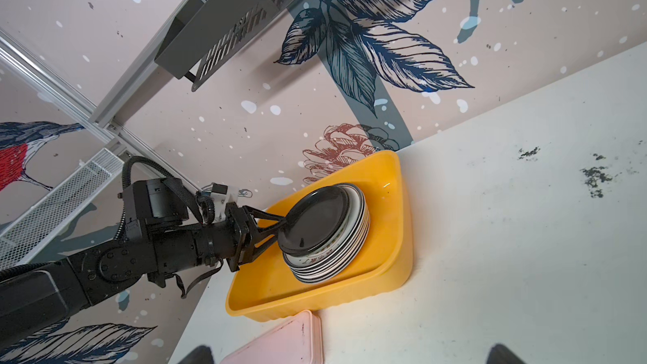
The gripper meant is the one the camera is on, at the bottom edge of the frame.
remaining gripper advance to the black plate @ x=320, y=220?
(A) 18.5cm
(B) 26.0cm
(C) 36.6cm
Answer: C
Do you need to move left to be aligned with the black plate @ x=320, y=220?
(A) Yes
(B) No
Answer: A
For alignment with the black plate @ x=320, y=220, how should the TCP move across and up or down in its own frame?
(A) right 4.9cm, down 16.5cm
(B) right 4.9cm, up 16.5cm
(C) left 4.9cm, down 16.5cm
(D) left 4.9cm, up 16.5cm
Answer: C
